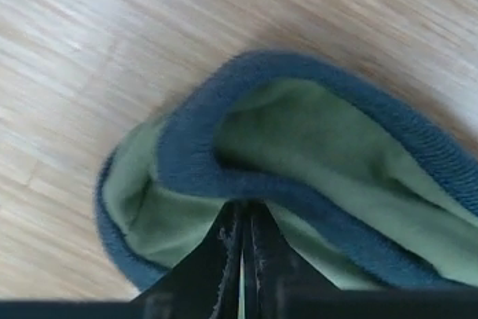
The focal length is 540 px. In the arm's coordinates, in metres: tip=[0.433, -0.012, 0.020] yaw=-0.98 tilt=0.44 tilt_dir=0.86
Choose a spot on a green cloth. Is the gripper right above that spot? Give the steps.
Green cloth: at (291, 129)
Where the gripper would land: (248, 203)
Gap right in the image ≈ 0.012 m
Gap up in the image ≈ 0.025 m
Image right, in the arm's axes = (cos(yaw), sin(yaw)) = (cos(-0.98), sin(-0.98)) = (0.557, -0.830)
Image up, in the arm's axes = (-sin(yaw), cos(yaw)) = (0.830, 0.557)
Move = gap right × image right + gap up × image up = 0.012 × (0.557, -0.830) + 0.025 × (0.830, 0.557) = (0.027, 0.004) m
New position = tip + move = (0.433, -0.012) + (0.027, 0.004) = (0.460, -0.008) m
Distance to move = √(0.027² + 0.004²) = 0.027 m
Lined up (within 0.02 m)? 0.027 ≥ 0.02, so no
